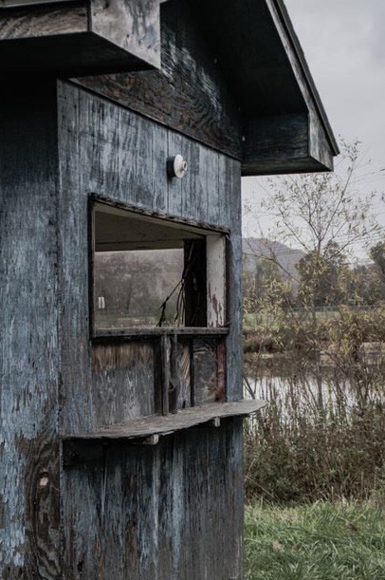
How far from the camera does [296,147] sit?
6.55 m

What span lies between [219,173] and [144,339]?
1.49 m

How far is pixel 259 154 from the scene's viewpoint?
21.7 feet

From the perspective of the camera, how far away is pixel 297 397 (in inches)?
427

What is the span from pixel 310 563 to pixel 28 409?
3721 millimetres

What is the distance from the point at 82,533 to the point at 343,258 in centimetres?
838

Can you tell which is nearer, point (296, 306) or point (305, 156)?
point (305, 156)

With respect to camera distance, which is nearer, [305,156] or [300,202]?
[305,156]

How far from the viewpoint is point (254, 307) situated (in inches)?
468

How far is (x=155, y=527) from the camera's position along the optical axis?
5.06m

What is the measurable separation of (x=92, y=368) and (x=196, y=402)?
1489mm

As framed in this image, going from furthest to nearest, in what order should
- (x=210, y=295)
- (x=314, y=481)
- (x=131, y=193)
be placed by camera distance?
(x=314, y=481), (x=210, y=295), (x=131, y=193)

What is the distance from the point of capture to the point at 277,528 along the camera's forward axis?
842cm

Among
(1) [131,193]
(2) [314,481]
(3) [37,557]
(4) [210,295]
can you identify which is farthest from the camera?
(2) [314,481]

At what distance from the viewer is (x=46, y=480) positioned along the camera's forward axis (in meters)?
4.15

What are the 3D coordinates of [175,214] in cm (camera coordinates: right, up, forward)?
(-9, 41, 541)

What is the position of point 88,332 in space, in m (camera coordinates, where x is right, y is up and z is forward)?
(-0.46, -0.19, 4.38)

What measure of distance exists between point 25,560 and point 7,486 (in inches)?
12.7

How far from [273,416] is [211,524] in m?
4.95

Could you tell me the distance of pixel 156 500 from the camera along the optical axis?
508 centimetres

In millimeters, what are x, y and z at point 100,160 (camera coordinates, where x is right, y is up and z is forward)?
(-425, 591, 4558)

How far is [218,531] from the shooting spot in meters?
5.98

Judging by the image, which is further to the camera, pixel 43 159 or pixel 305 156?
pixel 305 156
